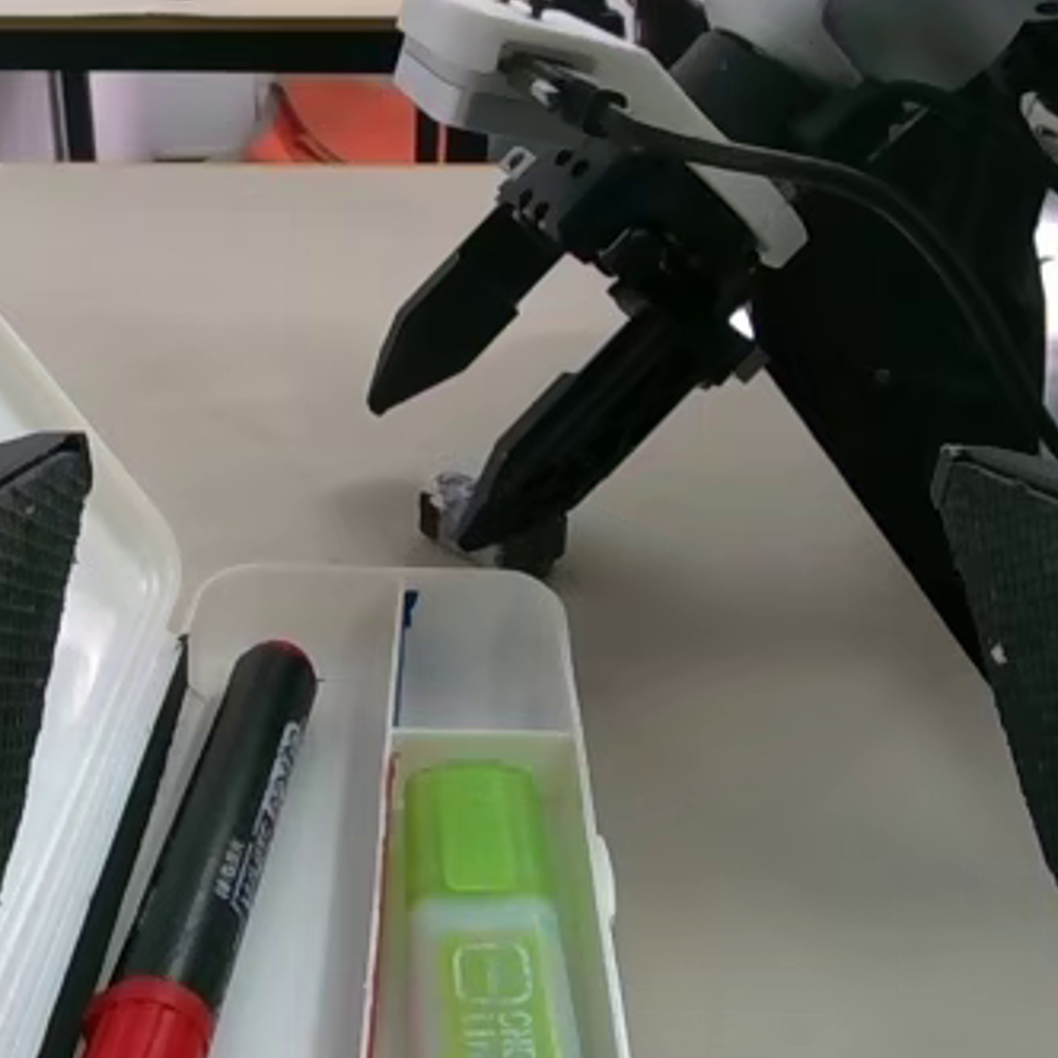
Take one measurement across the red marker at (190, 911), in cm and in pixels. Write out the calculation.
True size ≈ 1.7 cm
Opposite edges: (147, 897), (243, 929)
Size in the image = √((243 − 147)² + (929 − 897)²) = 101 px
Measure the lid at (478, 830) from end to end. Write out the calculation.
True size ≈ 2.4 cm
Opposite edges: (405, 835), (542, 826)
Size in the image = √((542 − 405)² + (835 − 826)²) = 137 px
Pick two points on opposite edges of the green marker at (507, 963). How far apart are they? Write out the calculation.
True size ≈ 2.4 cm
Opposite edges: (410, 967), (566, 962)
Size in the image = √((566 − 410)² + (967 − 962)²) = 156 px
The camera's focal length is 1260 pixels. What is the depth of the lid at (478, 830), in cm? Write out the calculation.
Depth = focal length × true size ÷ size in the image = 1260 × 2.4 ÷ 137 = 22.1 cm
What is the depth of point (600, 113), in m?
0.252
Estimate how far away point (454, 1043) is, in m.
0.178
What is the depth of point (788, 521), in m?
0.353
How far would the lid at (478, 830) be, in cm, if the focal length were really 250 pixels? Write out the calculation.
Depth = focal length × true size ÷ size in the image = 250 × 2.4 ÷ 137 = 4.4 cm
